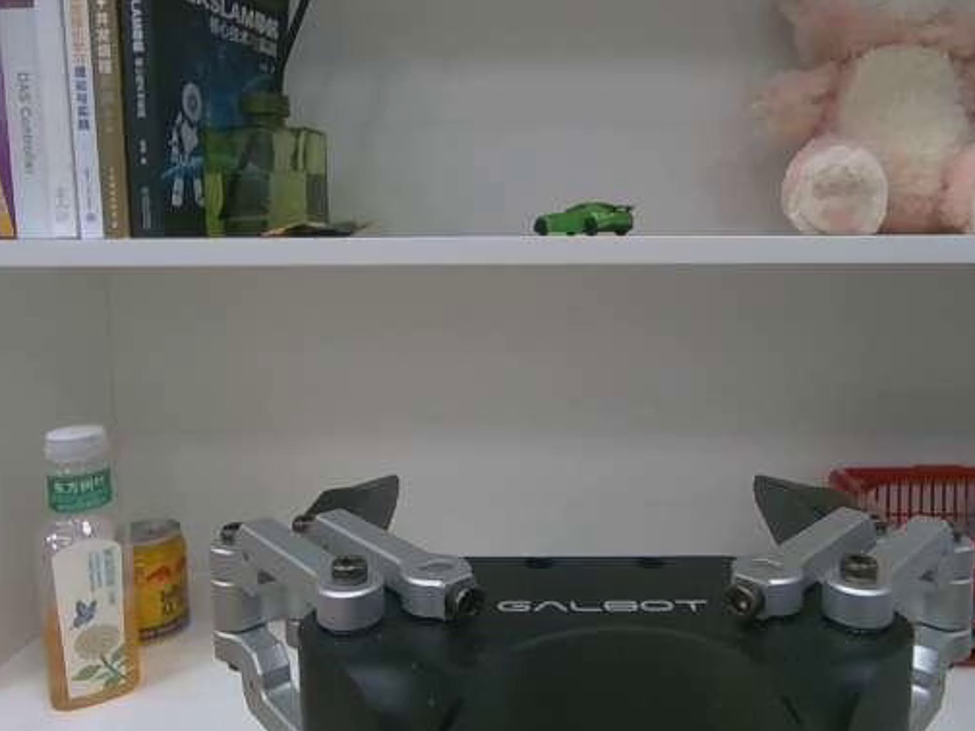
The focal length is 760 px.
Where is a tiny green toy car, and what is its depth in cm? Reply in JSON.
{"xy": [583, 219], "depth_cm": 55.5}
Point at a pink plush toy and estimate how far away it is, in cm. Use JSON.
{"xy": [912, 84], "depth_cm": 58.9}
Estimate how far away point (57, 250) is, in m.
0.511
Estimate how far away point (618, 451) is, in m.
0.759
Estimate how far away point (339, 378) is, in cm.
76.1
